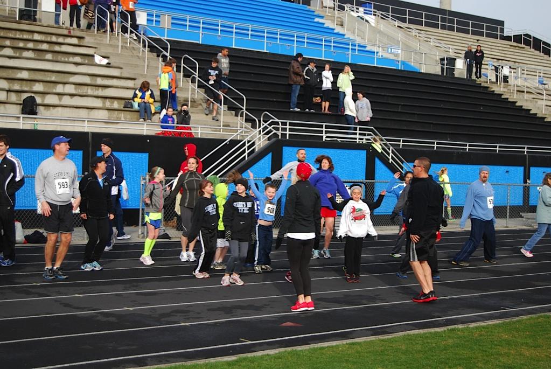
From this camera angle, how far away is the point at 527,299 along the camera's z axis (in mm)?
11469

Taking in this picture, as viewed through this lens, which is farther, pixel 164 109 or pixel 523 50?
pixel 523 50

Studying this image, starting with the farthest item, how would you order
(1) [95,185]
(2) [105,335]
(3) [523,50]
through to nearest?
(3) [523,50]
(1) [95,185]
(2) [105,335]

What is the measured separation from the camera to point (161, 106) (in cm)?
2155

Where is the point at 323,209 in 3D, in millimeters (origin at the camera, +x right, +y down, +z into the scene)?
(935, 478, 14570)

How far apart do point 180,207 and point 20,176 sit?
3129mm

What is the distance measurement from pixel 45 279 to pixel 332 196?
209 inches

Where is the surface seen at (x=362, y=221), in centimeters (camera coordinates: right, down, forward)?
(142, 60, 1240)

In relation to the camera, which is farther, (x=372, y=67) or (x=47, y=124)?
(x=372, y=67)

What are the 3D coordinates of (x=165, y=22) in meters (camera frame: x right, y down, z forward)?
(-4.20, -6.16, 28.70)

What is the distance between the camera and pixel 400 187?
655 inches

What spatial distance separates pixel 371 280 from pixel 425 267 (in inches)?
82.8

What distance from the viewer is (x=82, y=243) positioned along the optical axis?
15.8 meters

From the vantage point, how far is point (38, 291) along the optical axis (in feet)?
35.5

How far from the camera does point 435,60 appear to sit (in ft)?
113

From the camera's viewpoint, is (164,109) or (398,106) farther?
(398,106)

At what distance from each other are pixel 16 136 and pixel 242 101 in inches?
320

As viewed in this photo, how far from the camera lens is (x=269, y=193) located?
12.9 metres

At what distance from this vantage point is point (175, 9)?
1318 inches

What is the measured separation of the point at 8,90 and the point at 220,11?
652 inches

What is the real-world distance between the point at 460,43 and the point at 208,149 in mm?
26144

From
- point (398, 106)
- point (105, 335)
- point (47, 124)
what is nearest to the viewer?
point (105, 335)

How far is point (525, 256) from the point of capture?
16.6m
